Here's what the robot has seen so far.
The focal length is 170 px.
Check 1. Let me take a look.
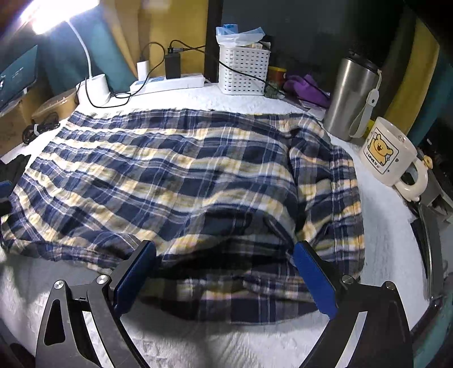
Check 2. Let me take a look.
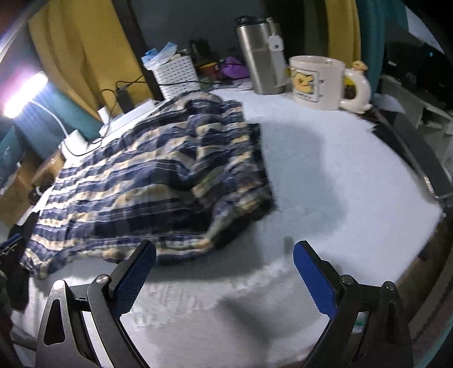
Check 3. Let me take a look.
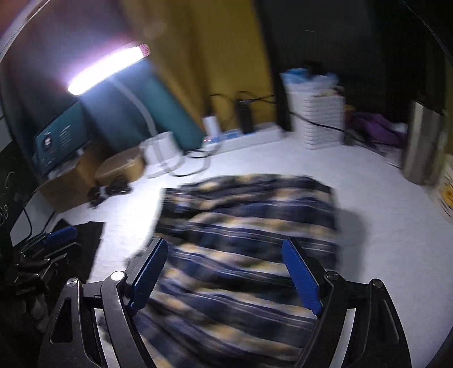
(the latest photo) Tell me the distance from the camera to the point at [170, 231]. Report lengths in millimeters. 213 mm
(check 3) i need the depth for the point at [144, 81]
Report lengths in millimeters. 273 mm
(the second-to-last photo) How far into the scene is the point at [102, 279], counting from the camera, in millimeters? 61 mm
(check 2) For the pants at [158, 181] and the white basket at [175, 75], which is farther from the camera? the white basket
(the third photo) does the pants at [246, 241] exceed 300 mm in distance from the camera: no
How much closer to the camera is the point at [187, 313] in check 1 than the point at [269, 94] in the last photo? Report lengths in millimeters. 250 mm
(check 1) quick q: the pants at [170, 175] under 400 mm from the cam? yes
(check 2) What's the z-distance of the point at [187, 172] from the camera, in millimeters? 151 mm
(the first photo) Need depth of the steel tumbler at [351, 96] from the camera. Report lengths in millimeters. 197 mm
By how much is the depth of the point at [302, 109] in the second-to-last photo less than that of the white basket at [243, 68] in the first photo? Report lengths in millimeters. 50 mm
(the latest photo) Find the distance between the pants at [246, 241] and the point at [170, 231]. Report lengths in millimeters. 100 mm
